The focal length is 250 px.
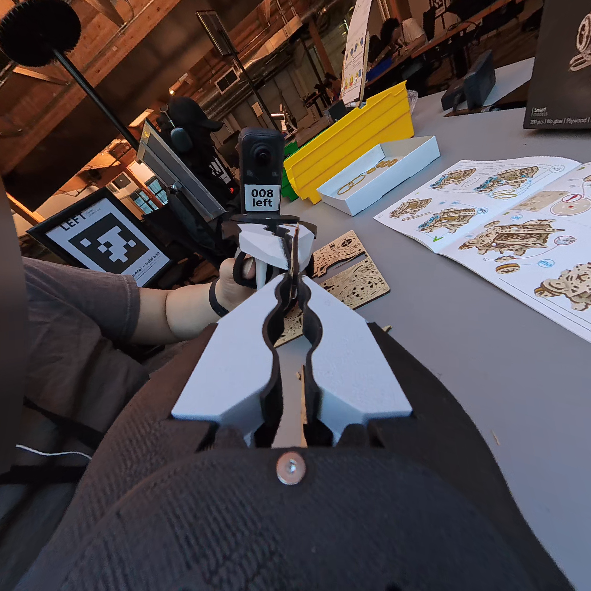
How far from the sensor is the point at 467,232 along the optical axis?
241mm

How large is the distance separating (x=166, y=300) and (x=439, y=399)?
453 millimetres

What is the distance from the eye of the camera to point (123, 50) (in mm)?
3676

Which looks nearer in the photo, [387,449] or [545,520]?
[387,449]

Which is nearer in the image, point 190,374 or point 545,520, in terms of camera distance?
point 190,374

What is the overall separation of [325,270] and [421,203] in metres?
0.15

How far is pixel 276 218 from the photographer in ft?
0.81

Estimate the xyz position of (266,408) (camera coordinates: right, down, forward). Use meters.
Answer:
(-0.009, 0.033, 0.072)

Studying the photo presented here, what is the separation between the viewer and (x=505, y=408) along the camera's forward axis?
13.2 cm

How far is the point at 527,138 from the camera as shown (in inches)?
11.80

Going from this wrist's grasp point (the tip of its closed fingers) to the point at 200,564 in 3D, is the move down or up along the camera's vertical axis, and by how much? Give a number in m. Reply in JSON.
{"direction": "down", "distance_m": 0.055}

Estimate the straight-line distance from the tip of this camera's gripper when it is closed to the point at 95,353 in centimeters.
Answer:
33.7

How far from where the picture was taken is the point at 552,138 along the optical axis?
0.893 feet

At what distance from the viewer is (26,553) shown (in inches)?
7.94

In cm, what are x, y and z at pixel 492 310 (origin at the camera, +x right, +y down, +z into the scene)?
(13.8, 1.0, 17.4)

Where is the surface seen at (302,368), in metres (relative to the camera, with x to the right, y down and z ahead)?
(0.006, 0.069, 0.235)

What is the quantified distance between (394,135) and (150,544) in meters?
0.68

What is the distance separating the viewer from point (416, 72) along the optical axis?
3.12 metres

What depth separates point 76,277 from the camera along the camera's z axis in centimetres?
36.9

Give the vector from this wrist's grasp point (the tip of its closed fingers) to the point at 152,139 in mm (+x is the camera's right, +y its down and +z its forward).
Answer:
(-413, -439, 567)

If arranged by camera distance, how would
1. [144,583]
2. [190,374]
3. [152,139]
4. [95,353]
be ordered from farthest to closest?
[152,139], [95,353], [190,374], [144,583]

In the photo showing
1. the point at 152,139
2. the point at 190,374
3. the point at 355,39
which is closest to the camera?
the point at 190,374

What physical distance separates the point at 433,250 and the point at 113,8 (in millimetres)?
5646

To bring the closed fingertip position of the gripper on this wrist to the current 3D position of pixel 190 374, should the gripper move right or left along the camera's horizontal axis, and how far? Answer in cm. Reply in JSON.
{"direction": "left", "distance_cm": 3.0}

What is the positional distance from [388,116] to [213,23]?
2598 mm

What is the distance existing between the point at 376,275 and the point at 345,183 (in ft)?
1.26

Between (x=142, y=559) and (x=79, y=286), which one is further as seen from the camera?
(x=79, y=286)
